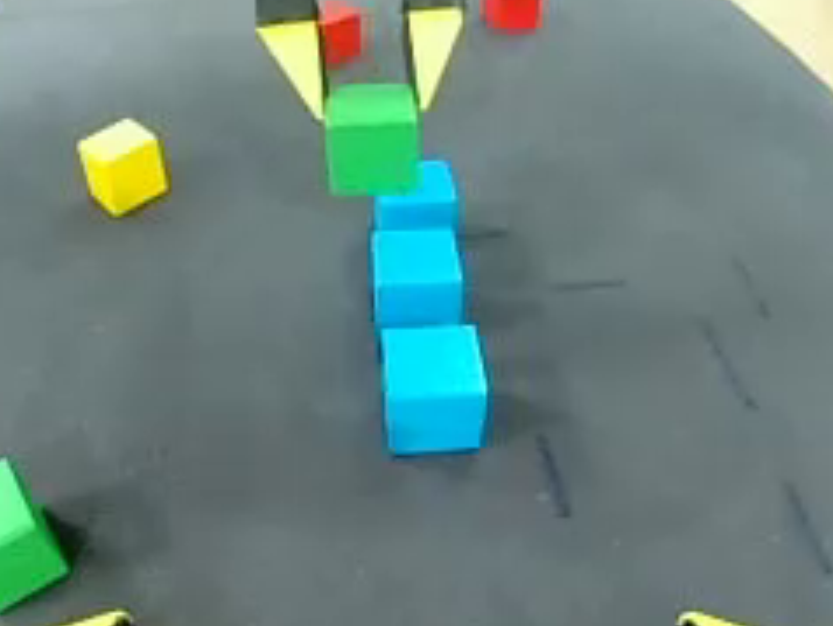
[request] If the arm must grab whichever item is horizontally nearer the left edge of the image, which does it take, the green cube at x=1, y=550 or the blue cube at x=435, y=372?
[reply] the green cube
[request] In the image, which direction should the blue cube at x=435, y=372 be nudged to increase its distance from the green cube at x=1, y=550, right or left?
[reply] right
